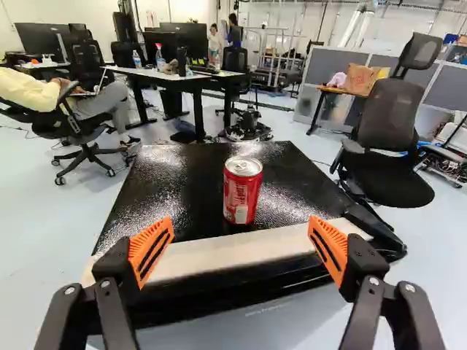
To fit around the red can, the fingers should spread 5.5 cm.
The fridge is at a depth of 35.0 cm.
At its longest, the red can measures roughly 10.9 cm.
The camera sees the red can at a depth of 25.3 cm.
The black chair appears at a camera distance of 119.1 cm.
